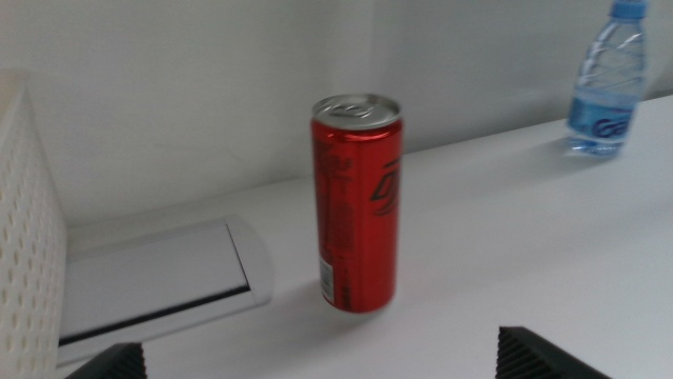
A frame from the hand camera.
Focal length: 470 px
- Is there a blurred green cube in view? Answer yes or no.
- No.
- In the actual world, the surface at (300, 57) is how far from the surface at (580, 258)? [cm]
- 30.4 cm.
